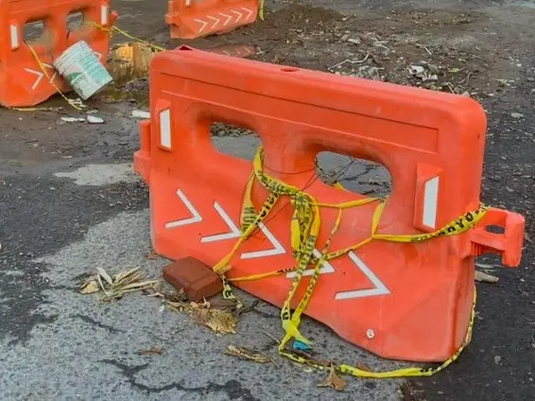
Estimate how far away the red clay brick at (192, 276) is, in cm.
354.2
